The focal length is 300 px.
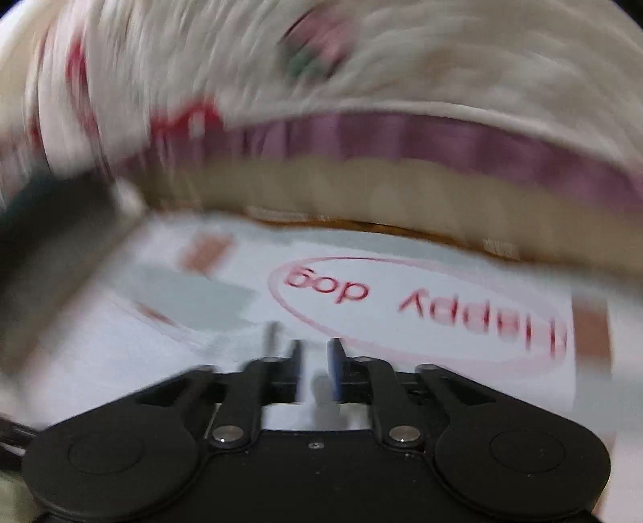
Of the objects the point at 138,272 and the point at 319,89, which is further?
the point at 138,272

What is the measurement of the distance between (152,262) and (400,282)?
311mm

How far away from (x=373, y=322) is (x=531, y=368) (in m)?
0.135

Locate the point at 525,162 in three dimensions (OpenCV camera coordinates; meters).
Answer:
(0.175, -0.096, 0.193)

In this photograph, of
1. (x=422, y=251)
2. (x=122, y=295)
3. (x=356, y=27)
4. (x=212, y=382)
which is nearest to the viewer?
(x=212, y=382)

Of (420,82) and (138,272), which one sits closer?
(420,82)

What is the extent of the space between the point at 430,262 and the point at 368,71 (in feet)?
0.589

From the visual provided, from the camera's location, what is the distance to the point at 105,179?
0.352 meters

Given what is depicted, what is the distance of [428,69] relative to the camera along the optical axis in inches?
7.06

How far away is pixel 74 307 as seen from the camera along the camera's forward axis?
335 mm

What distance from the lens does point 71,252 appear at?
1.043ft

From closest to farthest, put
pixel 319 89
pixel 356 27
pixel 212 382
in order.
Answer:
pixel 212 382
pixel 356 27
pixel 319 89

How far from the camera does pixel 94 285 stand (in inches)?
14.10

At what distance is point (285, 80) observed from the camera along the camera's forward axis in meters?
0.236

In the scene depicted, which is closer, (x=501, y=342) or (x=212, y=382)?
(x=212, y=382)

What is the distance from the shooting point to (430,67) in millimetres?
177

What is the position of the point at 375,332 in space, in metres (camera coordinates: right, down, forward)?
(0.046, 0.043, 0.229)

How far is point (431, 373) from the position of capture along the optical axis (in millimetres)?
84

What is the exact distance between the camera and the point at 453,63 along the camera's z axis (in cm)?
16.7

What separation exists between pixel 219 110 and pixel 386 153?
7.57 inches

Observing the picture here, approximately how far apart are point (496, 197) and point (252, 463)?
0.279 metres

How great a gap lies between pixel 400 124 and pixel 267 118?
5.41 inches

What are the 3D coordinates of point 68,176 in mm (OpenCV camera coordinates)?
(-356, -144, 301)
